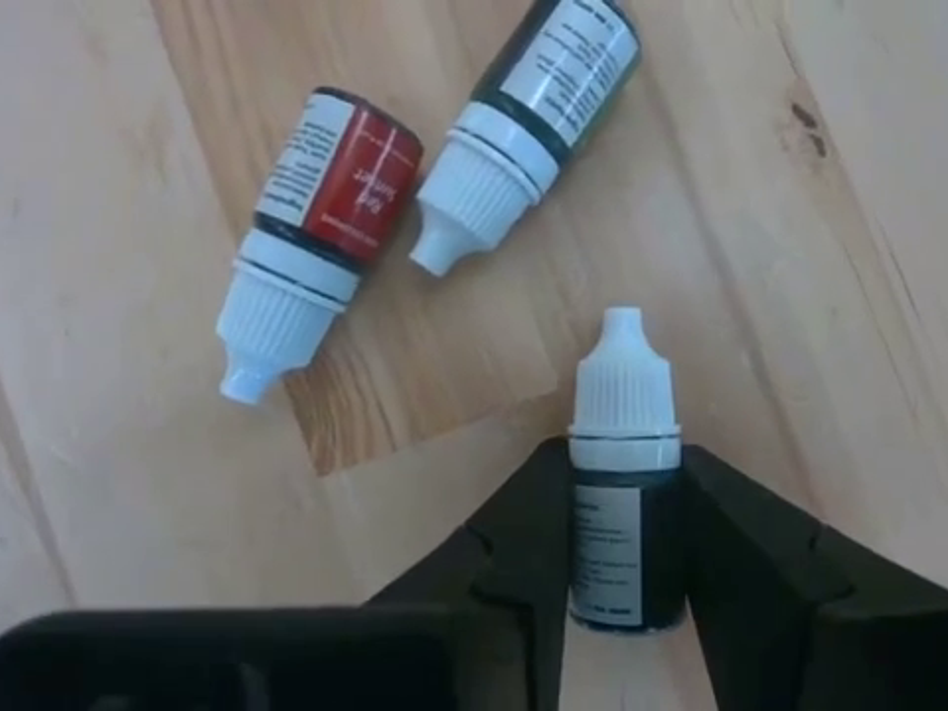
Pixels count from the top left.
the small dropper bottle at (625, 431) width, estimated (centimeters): 1.4
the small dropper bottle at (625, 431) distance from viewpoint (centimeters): 8.3
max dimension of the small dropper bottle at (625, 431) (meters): 0.043
